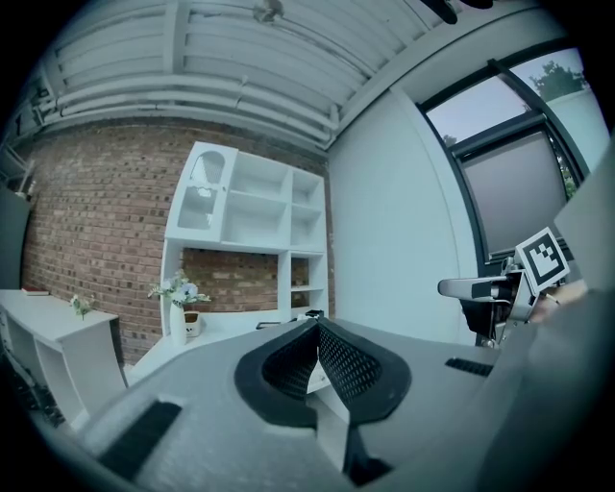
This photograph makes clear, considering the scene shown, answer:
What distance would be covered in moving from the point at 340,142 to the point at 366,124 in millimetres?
393

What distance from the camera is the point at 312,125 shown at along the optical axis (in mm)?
1292

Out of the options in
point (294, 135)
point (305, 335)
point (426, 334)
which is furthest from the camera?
point (294, 135)

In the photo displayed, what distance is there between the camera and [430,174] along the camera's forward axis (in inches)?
28.54

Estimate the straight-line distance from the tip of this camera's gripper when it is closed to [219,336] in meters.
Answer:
0.824

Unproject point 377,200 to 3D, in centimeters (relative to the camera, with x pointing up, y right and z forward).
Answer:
(36.6, 52.9, 107.0)

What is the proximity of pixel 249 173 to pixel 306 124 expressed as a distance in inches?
31.39

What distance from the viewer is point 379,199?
105.4cm

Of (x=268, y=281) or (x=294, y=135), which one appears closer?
(x=268, y=281)

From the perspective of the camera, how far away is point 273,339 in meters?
0.075

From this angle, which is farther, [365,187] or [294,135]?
[294,135]

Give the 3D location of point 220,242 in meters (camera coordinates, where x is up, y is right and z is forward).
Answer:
(0.019, -0.472, 0.694)

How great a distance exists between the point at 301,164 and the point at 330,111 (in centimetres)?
71.9

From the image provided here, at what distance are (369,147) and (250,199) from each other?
45.12 inches

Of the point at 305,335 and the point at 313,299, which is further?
the point at 313,299

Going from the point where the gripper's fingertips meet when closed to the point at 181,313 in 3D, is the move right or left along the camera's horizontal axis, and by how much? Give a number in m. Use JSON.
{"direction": "left", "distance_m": 0.580}

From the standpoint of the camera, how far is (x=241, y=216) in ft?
3.300

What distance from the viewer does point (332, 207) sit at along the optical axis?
5.097 ft

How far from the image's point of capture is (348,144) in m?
1.386

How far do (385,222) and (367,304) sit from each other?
645 millimetres

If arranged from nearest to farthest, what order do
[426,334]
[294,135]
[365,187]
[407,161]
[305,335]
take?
1. [305,335]
2. [426,334]
3. [407,161]
4. [365,187]
5. [294,135]

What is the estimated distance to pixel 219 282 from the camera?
0.908m

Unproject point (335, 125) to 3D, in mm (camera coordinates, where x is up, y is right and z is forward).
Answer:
(1203, 252, 1191)

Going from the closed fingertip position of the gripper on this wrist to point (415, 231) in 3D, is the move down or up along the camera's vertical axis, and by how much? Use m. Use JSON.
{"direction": "up", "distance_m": 0.150}

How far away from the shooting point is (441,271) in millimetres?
657

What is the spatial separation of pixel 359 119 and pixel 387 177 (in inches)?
34.54

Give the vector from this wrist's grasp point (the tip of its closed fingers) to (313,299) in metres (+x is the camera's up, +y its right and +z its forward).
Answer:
(-0.359, 0.017, 0.979)
